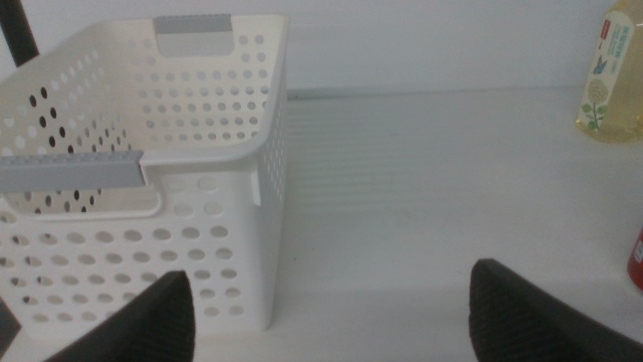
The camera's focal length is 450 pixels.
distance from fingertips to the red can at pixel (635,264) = 29.1 cm
